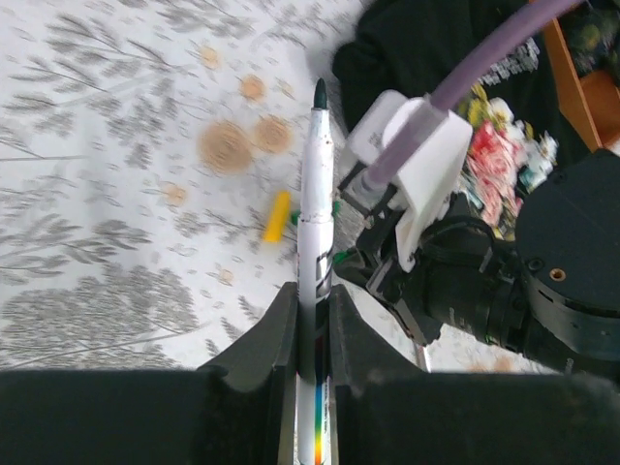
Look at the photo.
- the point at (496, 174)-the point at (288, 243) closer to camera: the point at (288, 243)
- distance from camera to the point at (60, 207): 25.7 cm
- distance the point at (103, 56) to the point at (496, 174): 36.7 cm
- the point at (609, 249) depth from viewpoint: 12.8 cm
